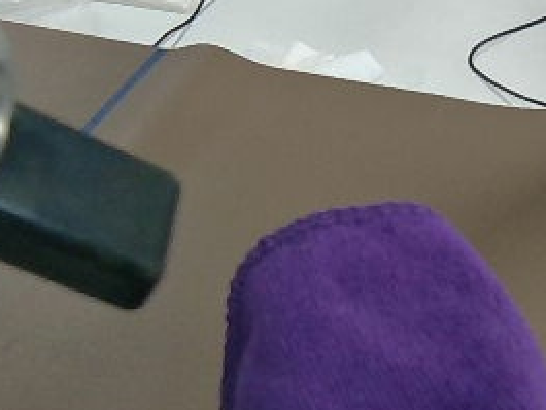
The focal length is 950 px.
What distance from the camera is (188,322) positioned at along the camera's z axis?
0.561 metres

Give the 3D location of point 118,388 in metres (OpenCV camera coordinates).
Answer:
(-0.083, 0.100, 0.536)

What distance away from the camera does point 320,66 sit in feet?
2.932

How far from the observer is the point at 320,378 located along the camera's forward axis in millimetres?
182

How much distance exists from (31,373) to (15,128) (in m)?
0.375

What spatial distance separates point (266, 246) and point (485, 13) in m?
0.782

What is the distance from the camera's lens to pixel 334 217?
0.192m

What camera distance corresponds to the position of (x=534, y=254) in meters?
0.546

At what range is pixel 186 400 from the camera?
0.521m

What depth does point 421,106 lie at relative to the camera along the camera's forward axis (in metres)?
0.667

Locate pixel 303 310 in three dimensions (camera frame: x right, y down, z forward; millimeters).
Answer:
(6, 20, 183)

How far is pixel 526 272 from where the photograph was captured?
0.538 meters

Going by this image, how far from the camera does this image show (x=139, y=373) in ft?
1.773

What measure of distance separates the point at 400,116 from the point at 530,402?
1.617ft

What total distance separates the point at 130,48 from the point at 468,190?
32.9 centimetres

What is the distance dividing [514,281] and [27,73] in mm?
442

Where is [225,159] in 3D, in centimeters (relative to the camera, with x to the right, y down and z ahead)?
(-3.2, -3.1, 66.4)

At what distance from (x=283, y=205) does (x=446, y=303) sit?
0.437 meters
